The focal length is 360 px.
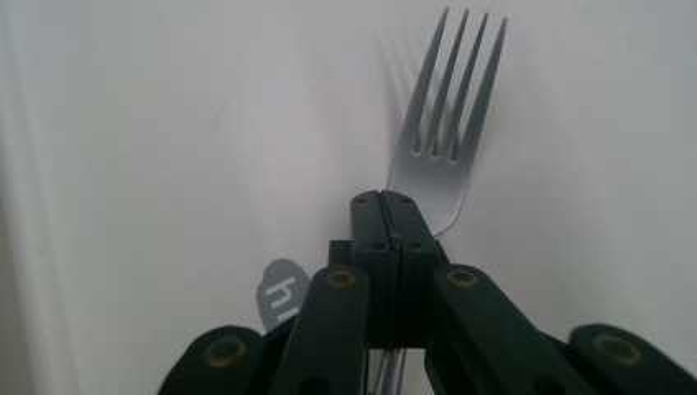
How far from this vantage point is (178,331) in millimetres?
111

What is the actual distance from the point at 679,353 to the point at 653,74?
0.289ft

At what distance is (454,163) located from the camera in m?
0.116

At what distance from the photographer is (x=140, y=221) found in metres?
0.117

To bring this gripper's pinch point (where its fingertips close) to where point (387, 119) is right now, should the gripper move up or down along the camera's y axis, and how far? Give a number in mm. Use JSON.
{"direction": "up", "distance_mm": 33}

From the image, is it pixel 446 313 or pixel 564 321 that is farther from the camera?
pixel 564 321

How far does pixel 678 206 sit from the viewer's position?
0.368ft

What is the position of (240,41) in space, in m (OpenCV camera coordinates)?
(-0.038, -0.055, 0.126)

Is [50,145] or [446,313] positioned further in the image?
[50,145]

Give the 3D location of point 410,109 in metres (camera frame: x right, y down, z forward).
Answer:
(0.021, -0.029, 0.120)

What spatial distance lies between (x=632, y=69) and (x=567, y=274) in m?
0.073

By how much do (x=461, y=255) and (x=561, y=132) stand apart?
0.174 feet

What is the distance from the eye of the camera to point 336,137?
4.69 inches

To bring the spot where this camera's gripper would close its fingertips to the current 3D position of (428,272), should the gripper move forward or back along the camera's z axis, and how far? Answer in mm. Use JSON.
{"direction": "back", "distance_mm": 39}

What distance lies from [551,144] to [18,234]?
17.5cm

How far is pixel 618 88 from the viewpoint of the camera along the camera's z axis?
0.119m

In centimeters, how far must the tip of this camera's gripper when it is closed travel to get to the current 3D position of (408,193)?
1.3

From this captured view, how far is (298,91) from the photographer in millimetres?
122

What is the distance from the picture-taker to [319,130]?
0.120 meters

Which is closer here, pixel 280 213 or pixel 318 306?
pixel 318 306

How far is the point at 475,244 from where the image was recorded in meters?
0.112

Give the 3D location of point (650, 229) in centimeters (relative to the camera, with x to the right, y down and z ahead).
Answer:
(9.5, 1.0, 11.1)

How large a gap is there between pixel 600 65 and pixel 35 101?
0.644 feet

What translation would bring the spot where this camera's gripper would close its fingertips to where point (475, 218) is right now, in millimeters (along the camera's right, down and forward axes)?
(32, 0, 1)
